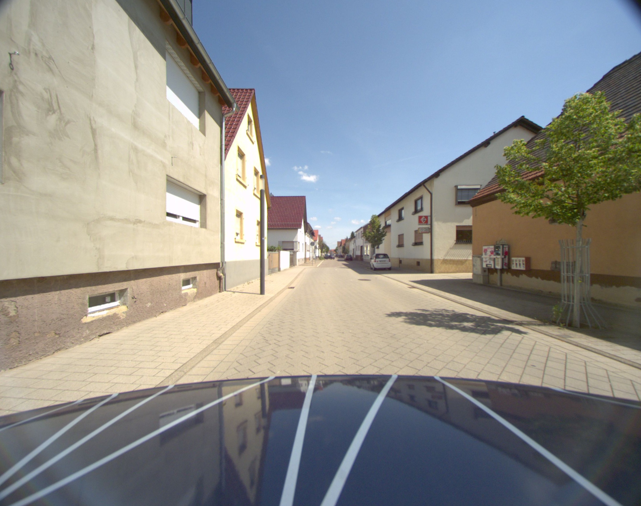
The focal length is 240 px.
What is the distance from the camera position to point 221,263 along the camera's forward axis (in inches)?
333

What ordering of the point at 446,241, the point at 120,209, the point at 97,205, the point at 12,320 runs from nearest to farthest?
the point at 12,320 → the point at 97,205 → the point at 120,209 → the point at 446,241

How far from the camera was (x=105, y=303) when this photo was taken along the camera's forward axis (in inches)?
176

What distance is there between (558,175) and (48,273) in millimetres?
8431

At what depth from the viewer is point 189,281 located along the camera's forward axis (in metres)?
6.86

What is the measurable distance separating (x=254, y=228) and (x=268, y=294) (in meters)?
5.01

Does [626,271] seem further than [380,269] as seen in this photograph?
No

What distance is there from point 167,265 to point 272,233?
2590 centimetres

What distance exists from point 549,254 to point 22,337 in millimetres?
13162

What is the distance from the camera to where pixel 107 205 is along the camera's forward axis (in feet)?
13.5

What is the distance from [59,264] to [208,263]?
14.2ft

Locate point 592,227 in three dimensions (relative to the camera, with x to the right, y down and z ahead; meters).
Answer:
(7.98, -0.73, 7.17)

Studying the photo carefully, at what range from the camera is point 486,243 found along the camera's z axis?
11.8 m

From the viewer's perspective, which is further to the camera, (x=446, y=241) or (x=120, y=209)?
(x=446, y=241)

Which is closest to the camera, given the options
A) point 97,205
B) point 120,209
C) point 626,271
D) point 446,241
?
point 97,205

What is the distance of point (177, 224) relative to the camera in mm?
6421

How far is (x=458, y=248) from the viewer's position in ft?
56.9

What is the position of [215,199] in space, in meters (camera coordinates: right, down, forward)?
(-3.65, -1.86, 8.20)

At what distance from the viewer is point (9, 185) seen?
9.18 feet

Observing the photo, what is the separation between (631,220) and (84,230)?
1201 cm

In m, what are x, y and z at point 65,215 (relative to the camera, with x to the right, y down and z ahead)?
(-3.75, -0.56, 3.42)

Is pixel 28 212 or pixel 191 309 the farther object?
pixel 191 309

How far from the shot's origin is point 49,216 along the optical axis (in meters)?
3.21
